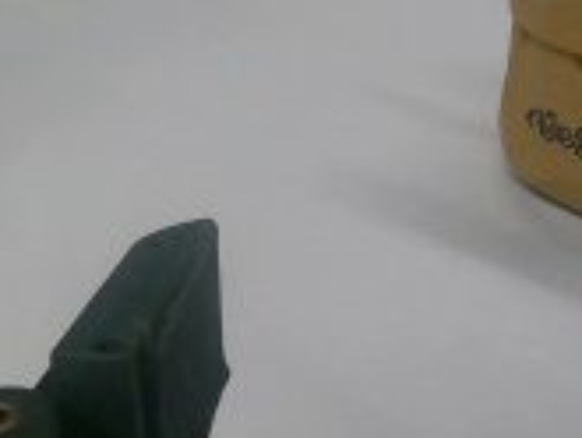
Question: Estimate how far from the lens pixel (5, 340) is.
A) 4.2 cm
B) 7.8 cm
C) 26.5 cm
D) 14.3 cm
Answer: C

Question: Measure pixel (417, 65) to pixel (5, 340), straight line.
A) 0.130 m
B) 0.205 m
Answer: B

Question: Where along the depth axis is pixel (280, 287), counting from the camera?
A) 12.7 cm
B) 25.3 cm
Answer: B

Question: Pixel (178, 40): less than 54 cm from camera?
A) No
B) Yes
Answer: B

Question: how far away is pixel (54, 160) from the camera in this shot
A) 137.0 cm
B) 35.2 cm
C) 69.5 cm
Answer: B

